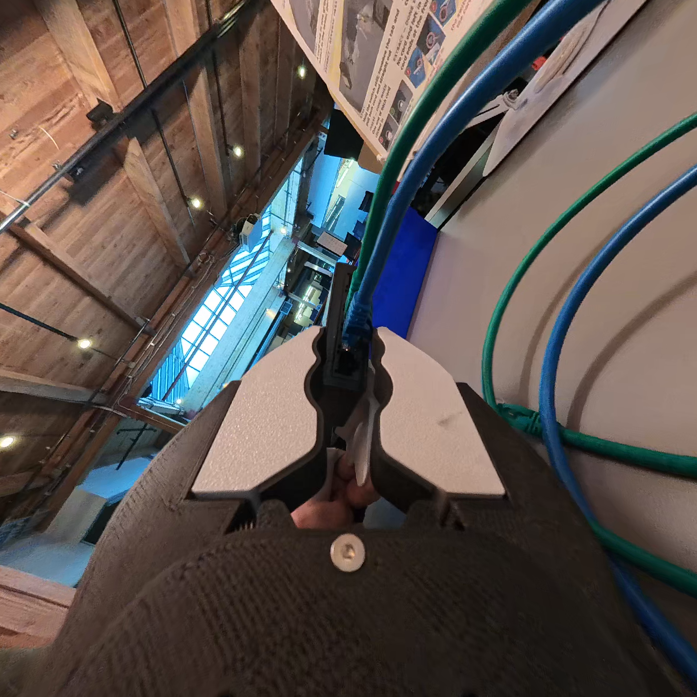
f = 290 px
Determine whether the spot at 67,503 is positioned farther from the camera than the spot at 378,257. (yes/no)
Yes.
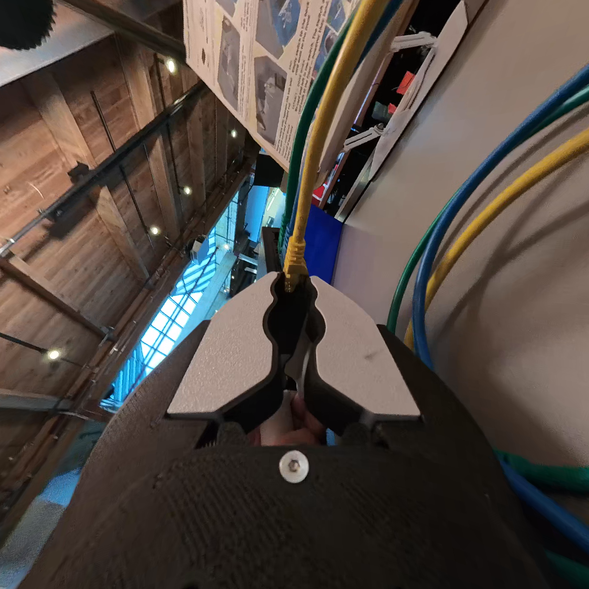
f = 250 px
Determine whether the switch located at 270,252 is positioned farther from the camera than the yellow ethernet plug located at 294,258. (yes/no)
Yes.
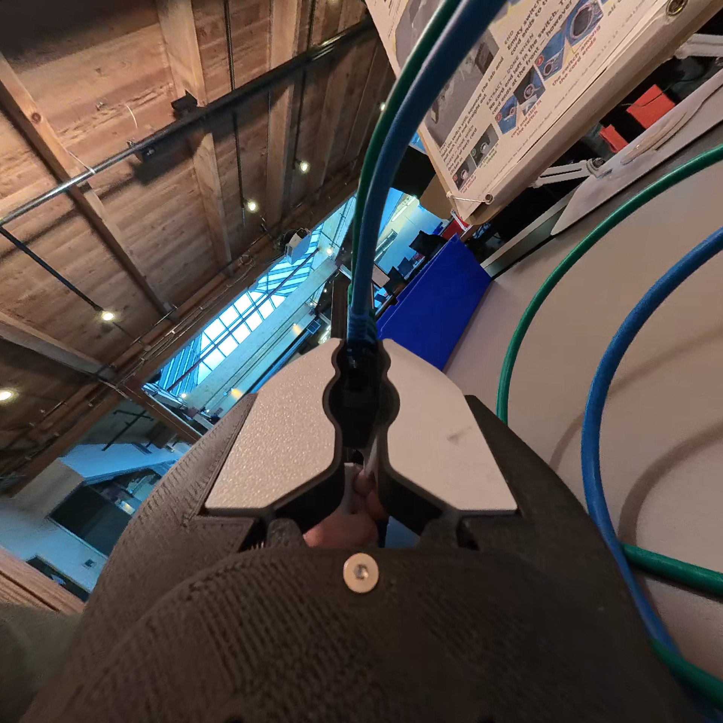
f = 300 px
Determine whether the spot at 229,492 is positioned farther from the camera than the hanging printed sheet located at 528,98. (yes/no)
No.
